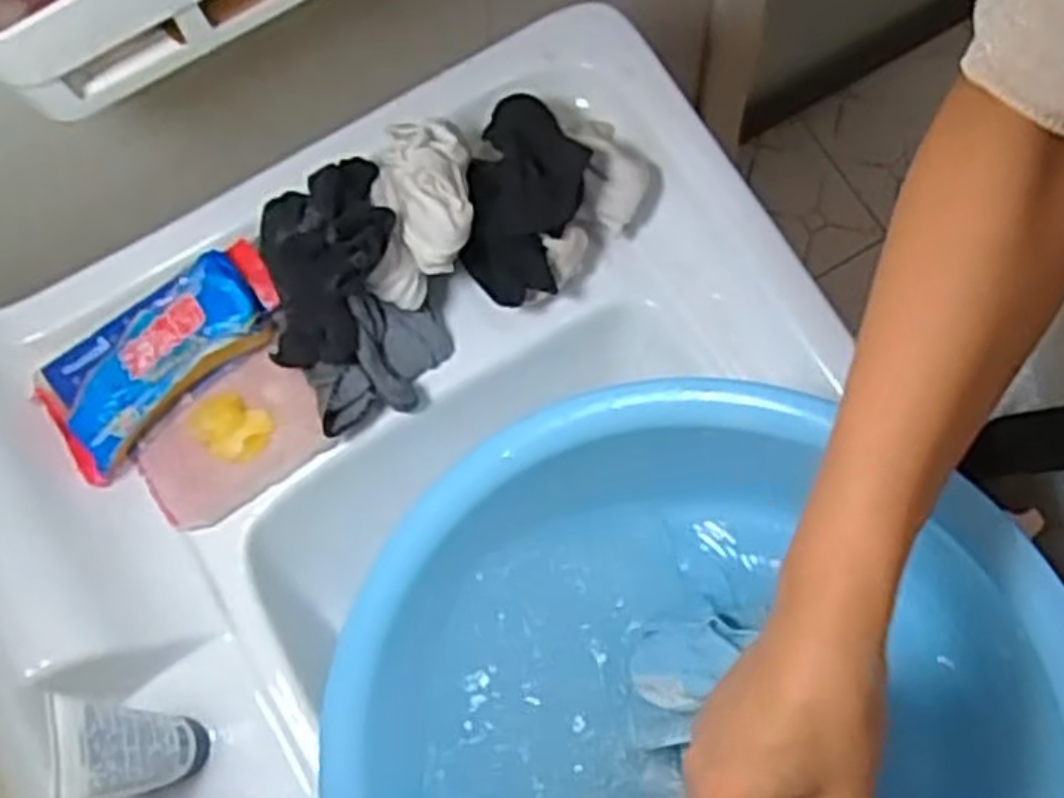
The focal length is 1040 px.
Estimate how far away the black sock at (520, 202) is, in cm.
57.4
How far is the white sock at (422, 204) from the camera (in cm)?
56.3
